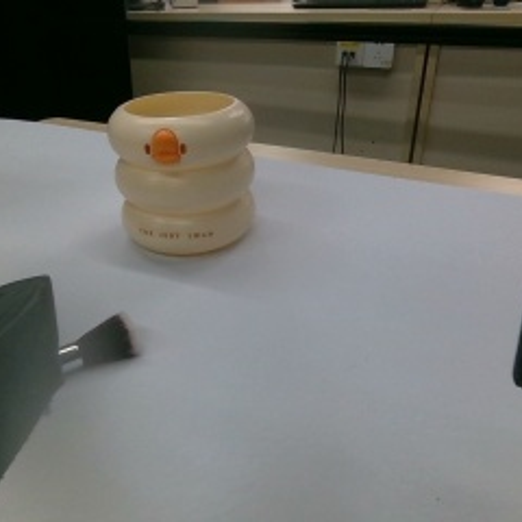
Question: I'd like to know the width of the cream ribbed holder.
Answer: 9.6 centimetres

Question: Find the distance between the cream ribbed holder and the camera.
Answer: 29.5 centimetres

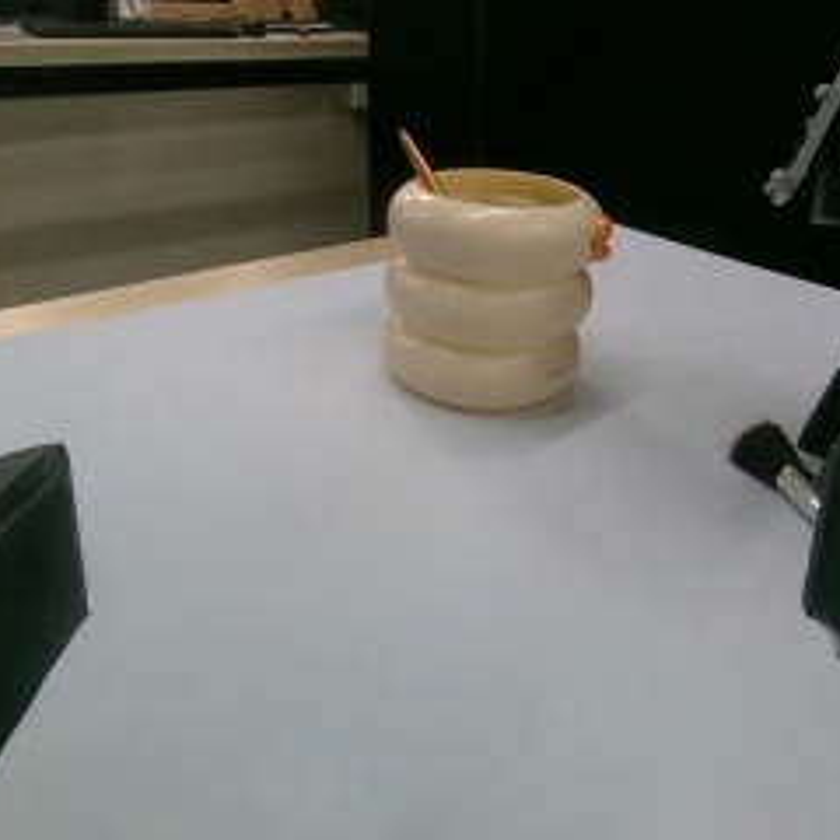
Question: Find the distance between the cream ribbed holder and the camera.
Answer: 33.4 centimetres

